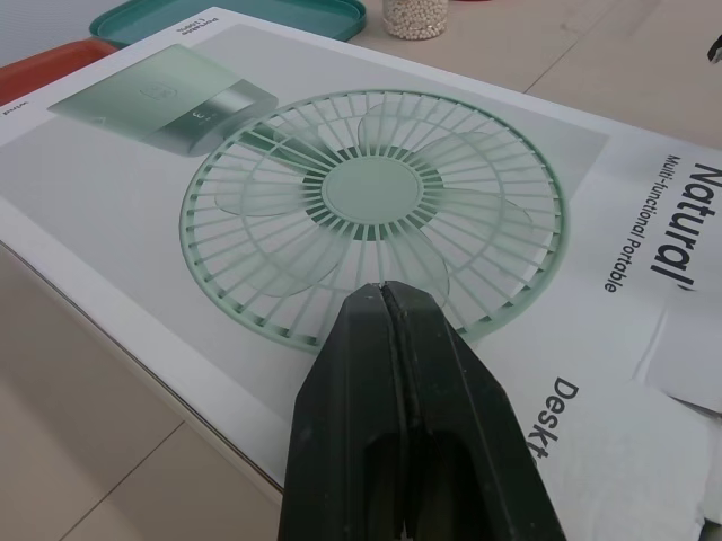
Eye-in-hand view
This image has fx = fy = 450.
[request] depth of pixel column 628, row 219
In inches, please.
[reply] Around 4.7in.
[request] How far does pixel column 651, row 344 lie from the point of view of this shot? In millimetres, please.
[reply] Around 97mm.
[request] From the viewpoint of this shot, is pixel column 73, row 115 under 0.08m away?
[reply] No.
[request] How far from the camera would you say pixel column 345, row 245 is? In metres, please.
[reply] Around 0.117m.
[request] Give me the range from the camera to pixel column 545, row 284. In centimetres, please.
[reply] Around 10.7cm.
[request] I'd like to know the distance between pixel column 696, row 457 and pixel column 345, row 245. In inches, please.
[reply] Around 3.4in.
